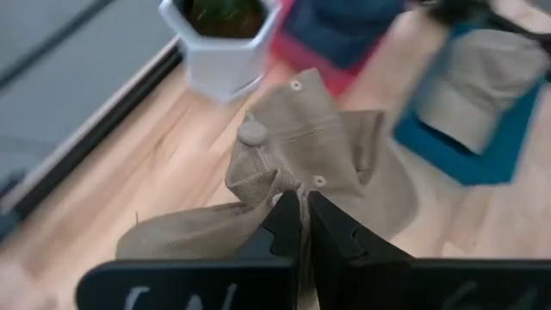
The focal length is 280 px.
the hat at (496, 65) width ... 11.9 cm
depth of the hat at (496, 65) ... 43.3 cm
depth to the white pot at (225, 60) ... 36.0 cm
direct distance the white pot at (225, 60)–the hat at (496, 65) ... 41.8 cm
